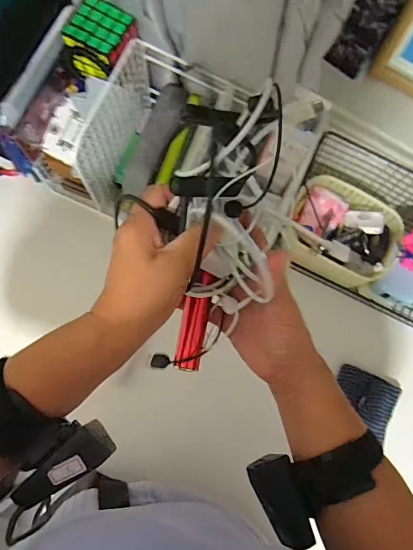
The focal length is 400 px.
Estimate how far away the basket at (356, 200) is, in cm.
57.1
